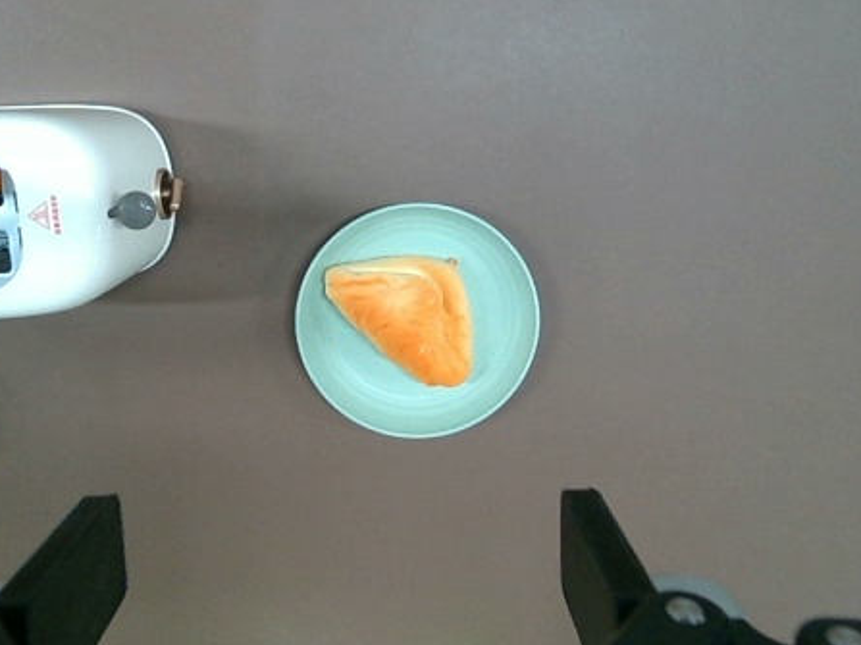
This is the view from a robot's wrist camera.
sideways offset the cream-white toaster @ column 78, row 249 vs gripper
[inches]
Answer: left by 7.4 in
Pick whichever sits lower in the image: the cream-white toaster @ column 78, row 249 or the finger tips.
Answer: the finger tips
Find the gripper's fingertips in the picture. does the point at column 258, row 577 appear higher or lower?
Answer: lower
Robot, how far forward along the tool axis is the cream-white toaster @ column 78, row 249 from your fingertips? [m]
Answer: about 0.302 m
